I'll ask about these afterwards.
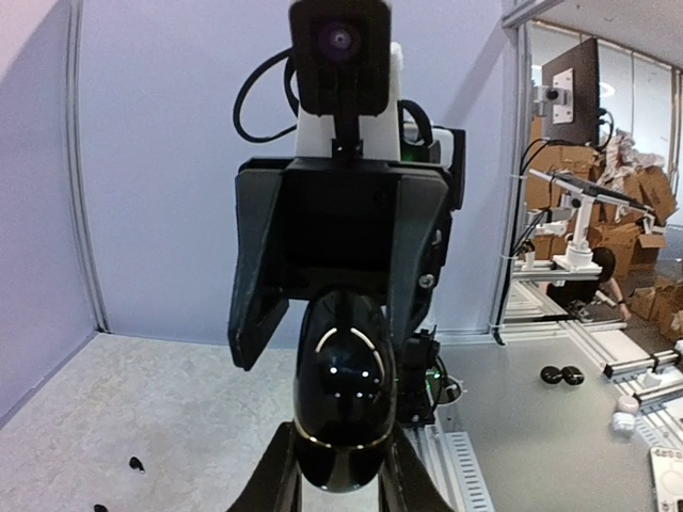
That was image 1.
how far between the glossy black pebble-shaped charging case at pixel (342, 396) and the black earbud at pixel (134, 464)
21.8 in
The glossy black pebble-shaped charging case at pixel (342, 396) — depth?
2.7 in
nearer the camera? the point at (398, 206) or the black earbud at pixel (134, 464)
The point at (398, 206)
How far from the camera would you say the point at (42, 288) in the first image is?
24.8 in
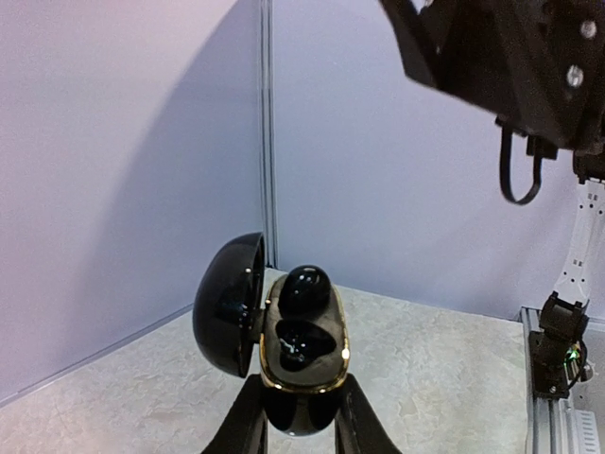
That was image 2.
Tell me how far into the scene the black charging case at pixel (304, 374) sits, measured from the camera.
2.9 in
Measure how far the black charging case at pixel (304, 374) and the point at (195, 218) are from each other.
27.9 in
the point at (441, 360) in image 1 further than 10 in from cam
Yes
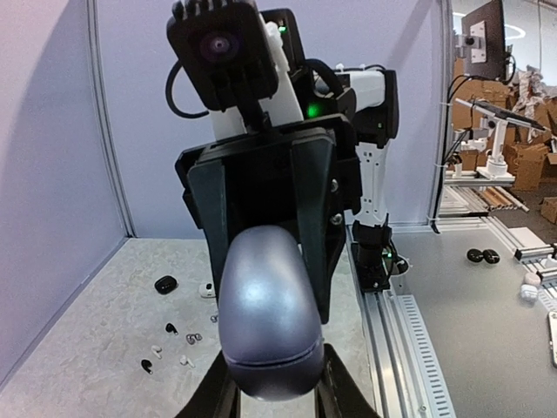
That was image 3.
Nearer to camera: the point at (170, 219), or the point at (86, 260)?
The point at (86, 260)
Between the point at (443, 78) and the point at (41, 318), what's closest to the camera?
The point at (41, 318)
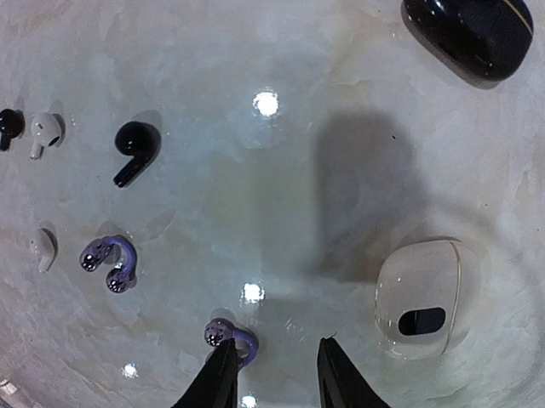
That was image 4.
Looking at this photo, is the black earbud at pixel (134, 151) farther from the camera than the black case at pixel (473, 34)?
Yes
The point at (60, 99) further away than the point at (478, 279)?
Yes
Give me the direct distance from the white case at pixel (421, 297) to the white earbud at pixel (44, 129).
7.2 in
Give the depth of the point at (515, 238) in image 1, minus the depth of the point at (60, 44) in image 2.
14.1 in
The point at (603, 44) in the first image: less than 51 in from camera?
No
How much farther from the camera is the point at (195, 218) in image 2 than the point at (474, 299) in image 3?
7.6 in
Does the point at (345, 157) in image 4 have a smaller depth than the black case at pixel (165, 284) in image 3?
Yes
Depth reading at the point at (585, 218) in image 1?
43.6 in
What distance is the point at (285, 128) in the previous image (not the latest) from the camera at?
6.3 in
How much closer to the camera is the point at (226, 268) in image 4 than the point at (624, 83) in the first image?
119.5 in
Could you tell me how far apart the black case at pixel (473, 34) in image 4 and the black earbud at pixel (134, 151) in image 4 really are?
5.4 in
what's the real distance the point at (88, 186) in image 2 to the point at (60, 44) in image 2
10.5 in
